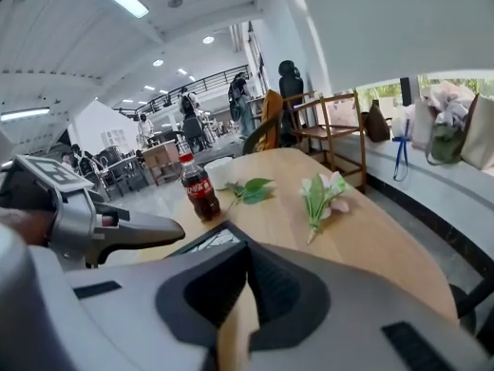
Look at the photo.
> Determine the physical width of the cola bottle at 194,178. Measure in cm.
The span of the cola bottle at 194,178 from edge to edge is 5.3 cm.
